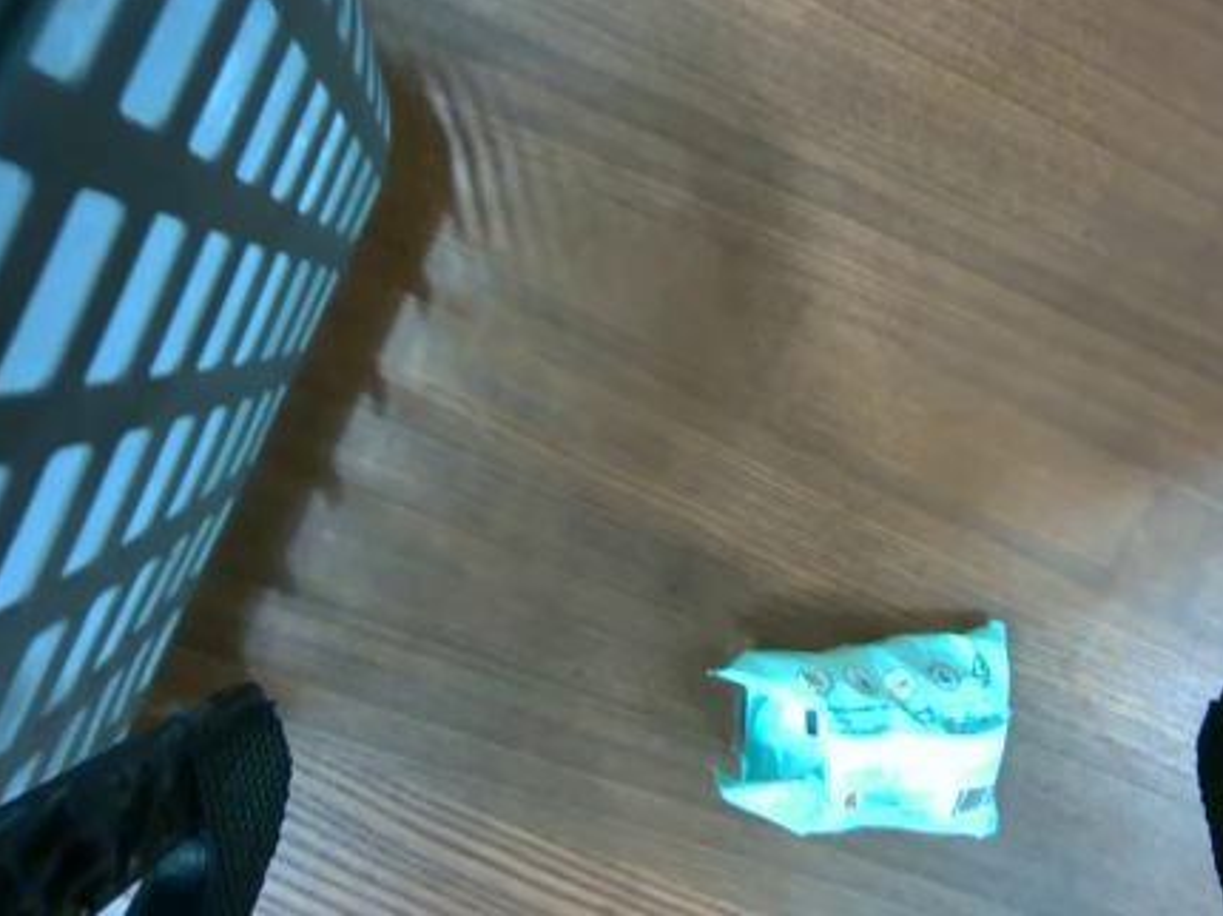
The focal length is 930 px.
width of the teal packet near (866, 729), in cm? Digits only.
6

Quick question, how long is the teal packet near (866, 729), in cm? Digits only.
10

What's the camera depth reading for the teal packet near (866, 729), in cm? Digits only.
32

